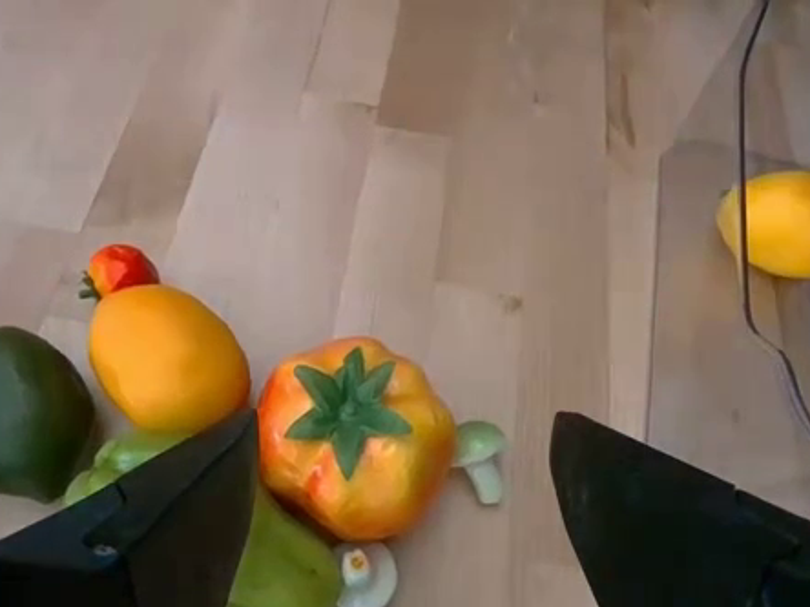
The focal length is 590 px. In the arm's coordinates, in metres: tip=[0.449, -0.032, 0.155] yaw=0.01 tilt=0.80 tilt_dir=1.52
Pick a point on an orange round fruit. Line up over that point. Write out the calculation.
Orange round fruit: at (166, 356)
Spot straight below the gripper: (367, 528)
Offset right in the picture ≈ -0.078 m
Offset up in the picture ≈ 0.063 m
Picture right, in the arm's axes = (cos(yaw), sin(yaw)) = (cos(0.01), sin(0.01)) = (1.000, 0.010)
Picture up, in the arm's axes = (-sin(yaw), cos(yaw)) = (-0.010, 1.000)
Move = offset right × picture right + offset up × picture up = -0.078 × (1.000, 0.010) + 0.063 × (-0.010, 1.000) = (-0.079, 0.062) m
Target = tip + move = (0.449, -0.032) + (-0.079, 0.062) = (0.370, 0.030) m
Length of the move = √((-0.079)² + 0.062²) = 0.100 m
Already lined up (within 0.02 m)? 0.100 ≥ 0.02, so no
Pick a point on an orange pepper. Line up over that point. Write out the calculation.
Orange pepper: at (354, 416)
Spot straight below the gripper: (367, 528)
Offset right in the picture ≈ -0.006 m
Offset up in the picture ≈ 0.037 m
Picture right, in the arm's axes = (cos(yaw), sin(yaw)) = (cos(0.01), sin(0.01)) = (1.000, 0.010)
Picture up, in the arm's axes = (-sin(yaw), cos(yaw)) = (-0.010, 1.000)
Move = offset right × picture right + offset up × picture up = -0.006 × (1.000, 0.010) + 0.037 × (-0.010, 1.000) = (-0.006, 0.037) m
Target = tip + move = (0.449, -0.032) + (-0.006, 0.037) = (0.443, 0.005) m
Length of the move = √((-0.006)² + 0.037²) = 0.037 m
Already lined up (within 0.02 m)? 0.037 ≥ 0.02, so no
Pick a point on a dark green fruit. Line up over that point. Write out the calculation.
Dark green fruit: at (17, 412)
Spot straight below the gripper: (367, 528)
Offset right in the picture ≈ -0.136 m
Offset up in the picture ≈ 0.041 m
Picture right, in the arm's axes = (cos(yaw), sin(yaw)) = (cos(0.01), sin(0.01)) = (1.000, 0.010)
Picture up, in the arm's axes = (-sin(yaw), cos(yaw)) = (-0.010, 1.000)
Move = offset right × picture right + offset up × picture up = -0.136 × (1.000, 0.010) + 0.041 × (-0.010, 1.000) = (-0.136, 0.040) m
Target = tip + move = (0.449, -0.032) + (-0.136, 0.040) = (0.313, 0.008) m
Length of the move = √((-0.136)² + 0.040²) = 0.142 m
Already lined up (within 0.02 m)? 0.142 ≥ 0.02, so no
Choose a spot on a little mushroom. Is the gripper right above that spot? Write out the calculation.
Little mushroom: at (480, 436)
Spot straight below the gripper: (367, 528)
Offset right in the picture ≈ 0.050 m
Offset up in the picture ≈ 0.040 m
Picture right, in the arm's axes = (cos(yaw), sin(yaw)) = (cos(0.01), sin(0.01)) = (1.000, 0.010)
Picture up, in the arm's axes = (-sin(yaw), cos(yaw)) = (-0.010, 1.000)
Move = offset right × picture right + offset up × picture up = 0.050 × (1.000, 0.010) + 0.040 × (-0.010, 1.000) = (0.050, 0.041) m
Target = tip + move = (0.449, -0.032) + (0.050, 0.041) = (0.499, 0.009) m
Length of the move = √(0.050² + 0.041²) = 0.065 m
Lined up (within 0.02 m)? 0.065 ≥ 0.02, so no
